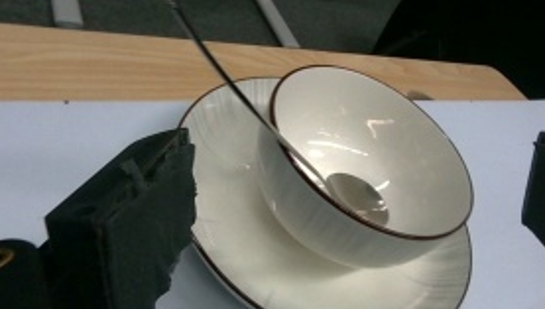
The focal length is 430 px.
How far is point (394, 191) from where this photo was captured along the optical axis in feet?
0.820

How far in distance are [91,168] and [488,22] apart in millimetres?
1397

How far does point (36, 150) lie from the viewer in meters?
0.224

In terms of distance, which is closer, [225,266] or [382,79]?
[225,266]

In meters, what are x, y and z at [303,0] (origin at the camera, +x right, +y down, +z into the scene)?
(0.151, -0.721, 1.975)

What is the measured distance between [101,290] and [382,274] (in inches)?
7.80

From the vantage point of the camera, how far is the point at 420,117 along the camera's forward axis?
0.246 m

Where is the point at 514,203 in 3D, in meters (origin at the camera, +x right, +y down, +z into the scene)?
(0.211, 0.043, 0.351)

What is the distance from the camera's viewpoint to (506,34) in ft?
4.110

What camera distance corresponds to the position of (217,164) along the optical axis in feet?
0.805

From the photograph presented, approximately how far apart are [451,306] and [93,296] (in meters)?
0.192

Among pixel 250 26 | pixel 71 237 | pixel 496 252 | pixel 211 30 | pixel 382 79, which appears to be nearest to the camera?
pixel 71 237

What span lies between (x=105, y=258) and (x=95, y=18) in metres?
1.431

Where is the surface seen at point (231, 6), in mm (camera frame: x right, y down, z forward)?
(-157, -580, 1683)

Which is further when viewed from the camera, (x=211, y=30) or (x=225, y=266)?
(x=211, y=30)

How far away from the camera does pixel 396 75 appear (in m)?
0.479

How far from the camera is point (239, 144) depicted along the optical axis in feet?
0.856

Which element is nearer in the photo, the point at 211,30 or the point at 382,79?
the point at 382,79

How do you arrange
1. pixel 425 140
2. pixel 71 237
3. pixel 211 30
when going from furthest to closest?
1. pixel 211 30
2. pixel 425 140
3. pixel 71 237

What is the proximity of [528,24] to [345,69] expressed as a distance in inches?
48.93

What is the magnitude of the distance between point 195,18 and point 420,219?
1.445m

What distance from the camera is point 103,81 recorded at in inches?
12.01

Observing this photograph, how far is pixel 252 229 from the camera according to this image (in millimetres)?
226
